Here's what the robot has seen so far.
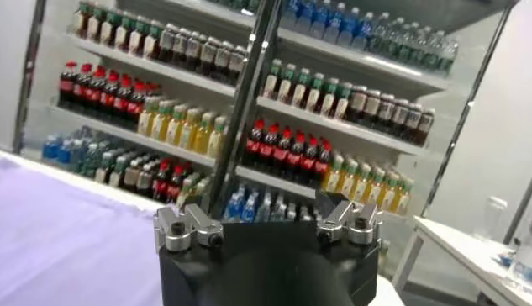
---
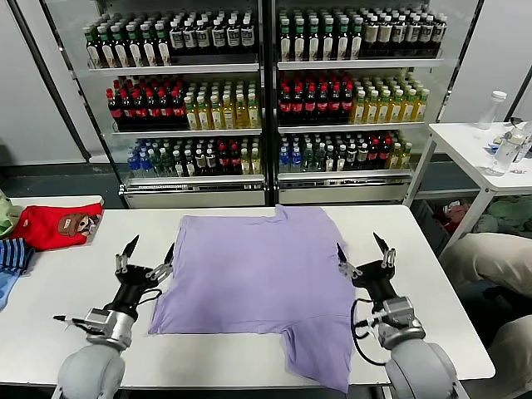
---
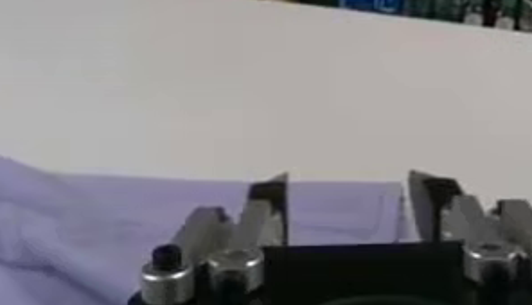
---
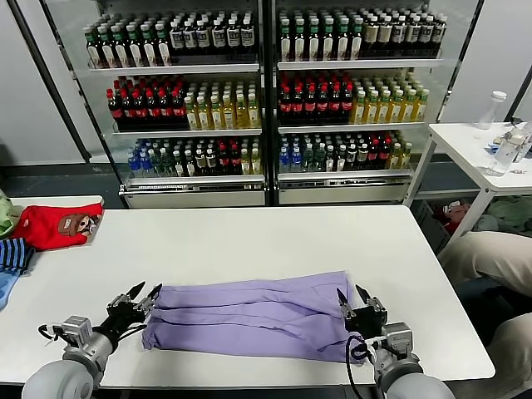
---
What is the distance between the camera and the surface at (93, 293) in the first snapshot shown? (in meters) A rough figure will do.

0.3 m

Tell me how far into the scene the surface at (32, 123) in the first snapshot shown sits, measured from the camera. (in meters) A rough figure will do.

1.4 m

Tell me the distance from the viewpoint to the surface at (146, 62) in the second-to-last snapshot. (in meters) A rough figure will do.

0.5 m

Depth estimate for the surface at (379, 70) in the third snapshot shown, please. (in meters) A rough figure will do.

0.5 m

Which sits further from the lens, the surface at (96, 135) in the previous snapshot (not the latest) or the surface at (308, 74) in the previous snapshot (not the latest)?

The surface at (308, 74) in the previous snapshot (not the latest)

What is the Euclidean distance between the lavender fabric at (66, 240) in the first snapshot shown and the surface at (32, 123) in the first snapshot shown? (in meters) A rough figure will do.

1.3 m

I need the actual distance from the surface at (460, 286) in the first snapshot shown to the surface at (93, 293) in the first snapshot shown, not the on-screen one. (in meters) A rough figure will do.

2.6 m

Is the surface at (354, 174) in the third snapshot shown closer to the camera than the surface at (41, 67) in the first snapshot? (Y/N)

Y

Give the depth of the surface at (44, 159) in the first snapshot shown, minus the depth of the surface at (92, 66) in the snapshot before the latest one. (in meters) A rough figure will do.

0.9 m

